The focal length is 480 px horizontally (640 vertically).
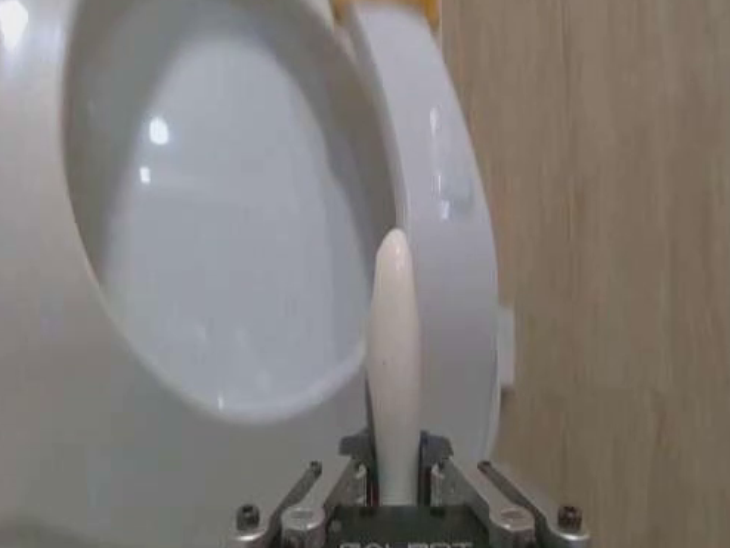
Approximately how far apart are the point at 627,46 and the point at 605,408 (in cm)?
34.8

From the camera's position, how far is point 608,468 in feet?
1.90

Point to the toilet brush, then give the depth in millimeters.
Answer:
[392,368], 176 millimeters

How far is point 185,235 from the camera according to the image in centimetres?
34.0

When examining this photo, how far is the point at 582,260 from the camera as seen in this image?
2.091 feet

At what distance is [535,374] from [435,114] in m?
0.42

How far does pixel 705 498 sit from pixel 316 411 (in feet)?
1.51

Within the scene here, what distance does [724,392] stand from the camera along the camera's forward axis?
18.95 inches

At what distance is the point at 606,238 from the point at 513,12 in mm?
341

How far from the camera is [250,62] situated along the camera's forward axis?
1.316 ft

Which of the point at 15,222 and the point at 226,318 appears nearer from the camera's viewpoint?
the point at 15,222

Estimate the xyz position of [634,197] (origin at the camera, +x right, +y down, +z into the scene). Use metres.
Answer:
(0.333, -0.071, 0.584)

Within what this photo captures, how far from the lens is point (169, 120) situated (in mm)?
354

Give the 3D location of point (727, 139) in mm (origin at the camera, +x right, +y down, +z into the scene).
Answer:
(387, -108, 501)

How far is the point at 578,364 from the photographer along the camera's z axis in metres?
0.63

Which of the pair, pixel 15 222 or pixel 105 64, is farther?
pixel 105 64

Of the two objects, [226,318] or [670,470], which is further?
[670,470]

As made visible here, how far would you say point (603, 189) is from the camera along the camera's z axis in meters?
0.62
